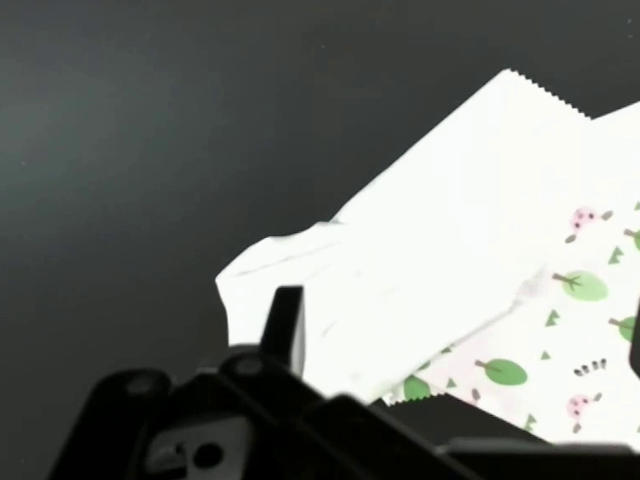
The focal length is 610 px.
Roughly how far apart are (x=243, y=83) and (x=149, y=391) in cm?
18.3

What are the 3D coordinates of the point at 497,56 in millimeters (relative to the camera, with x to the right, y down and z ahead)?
(72, -75, 245)

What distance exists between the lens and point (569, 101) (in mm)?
243

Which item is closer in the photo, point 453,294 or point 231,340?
point 453,294

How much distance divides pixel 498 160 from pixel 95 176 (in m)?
0.180

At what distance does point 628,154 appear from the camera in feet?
0.794

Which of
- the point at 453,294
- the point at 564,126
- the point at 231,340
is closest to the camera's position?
the point at 564,126

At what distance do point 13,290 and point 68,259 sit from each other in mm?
35

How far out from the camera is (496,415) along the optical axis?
275 mm

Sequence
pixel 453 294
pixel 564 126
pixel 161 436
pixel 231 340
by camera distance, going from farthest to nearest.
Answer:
1. pixel 231 340
2. pixel 453 294
3. pixel 564 126
4. pixel 161 436

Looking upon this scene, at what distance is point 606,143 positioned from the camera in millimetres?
243

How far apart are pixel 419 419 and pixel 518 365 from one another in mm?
54

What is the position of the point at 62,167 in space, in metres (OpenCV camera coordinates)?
(-0.117, -0.033, 0.288)

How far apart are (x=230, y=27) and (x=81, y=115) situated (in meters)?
0.079

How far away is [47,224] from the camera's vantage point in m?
0.295

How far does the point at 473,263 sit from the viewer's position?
261 millimetres

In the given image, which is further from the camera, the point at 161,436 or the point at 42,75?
the point at 42,75

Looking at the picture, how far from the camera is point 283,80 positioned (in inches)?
10.29

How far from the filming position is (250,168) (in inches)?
10.71

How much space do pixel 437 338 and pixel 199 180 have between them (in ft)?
0.420

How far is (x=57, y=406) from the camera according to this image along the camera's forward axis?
318 millimetres

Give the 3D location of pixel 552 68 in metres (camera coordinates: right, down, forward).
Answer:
(0.094, -0.069, 0.242)

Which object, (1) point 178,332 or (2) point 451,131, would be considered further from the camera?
(1) point 178,332
